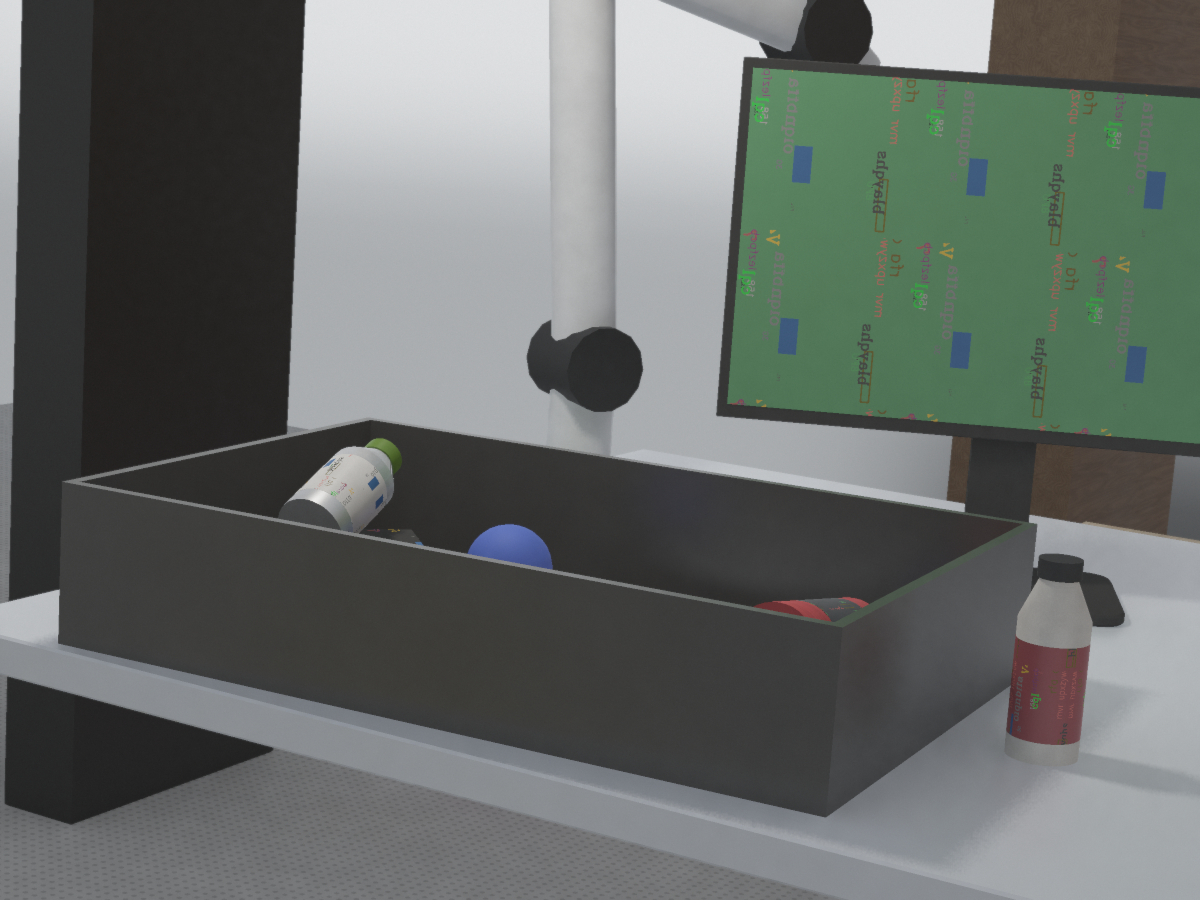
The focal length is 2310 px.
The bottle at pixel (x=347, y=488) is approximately 0.05 m in width.
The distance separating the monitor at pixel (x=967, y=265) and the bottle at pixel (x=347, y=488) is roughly 0.62 m.
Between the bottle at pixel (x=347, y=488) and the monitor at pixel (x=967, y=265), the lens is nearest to the bottle.
